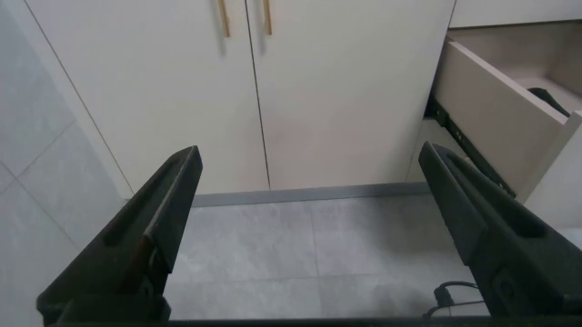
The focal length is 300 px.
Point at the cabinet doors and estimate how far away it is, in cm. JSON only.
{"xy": [272, 82], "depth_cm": 66.3}
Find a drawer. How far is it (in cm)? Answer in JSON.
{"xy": [505, 95], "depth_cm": 49.4}
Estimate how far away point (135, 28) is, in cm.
56.7
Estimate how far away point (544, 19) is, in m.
0.61
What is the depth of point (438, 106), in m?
0.70
